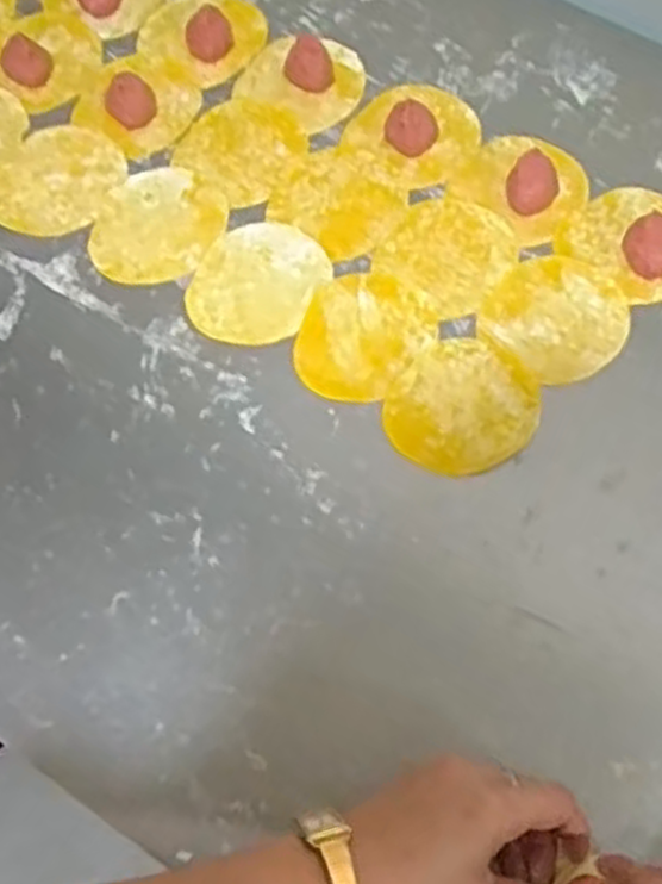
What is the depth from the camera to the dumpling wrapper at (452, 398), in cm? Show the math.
Opposite edges: (381, 410), (541, 410)
True size across the view ≈ 9.5 cm
Size in pixels = 541 - 381 = 160 px
Focal length ≈ 940 px
Depth = focal length · true size / size in pixels = 940 · 9.5 / 160 = 55.8 cm
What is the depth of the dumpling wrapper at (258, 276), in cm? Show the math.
Opposite edges: (294, 226), (220, 341)
True size across the view ≈ 8.6 cm
Size in pixels = √((294 - 220)² + (341 - 226)²) = 137 px
Depth = focal length · true size / size in pixels = 940 · 8.6 / 137 = 59.0 cm
